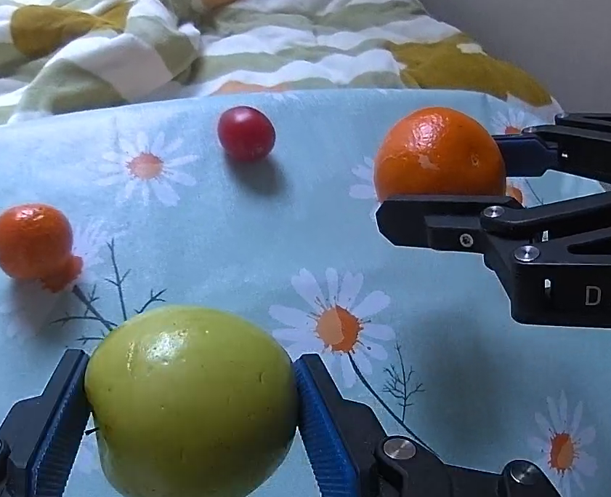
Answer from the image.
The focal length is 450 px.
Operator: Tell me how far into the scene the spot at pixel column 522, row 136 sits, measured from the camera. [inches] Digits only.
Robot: 7.2
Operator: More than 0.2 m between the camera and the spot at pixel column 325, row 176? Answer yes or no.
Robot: Yes.
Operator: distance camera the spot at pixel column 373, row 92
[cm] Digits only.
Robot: 31.9
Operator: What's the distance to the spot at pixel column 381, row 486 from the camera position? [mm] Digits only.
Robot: 76
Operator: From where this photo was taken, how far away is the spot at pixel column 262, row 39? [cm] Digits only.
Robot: 64.5
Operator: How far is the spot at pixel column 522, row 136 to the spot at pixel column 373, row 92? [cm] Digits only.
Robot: 15.8
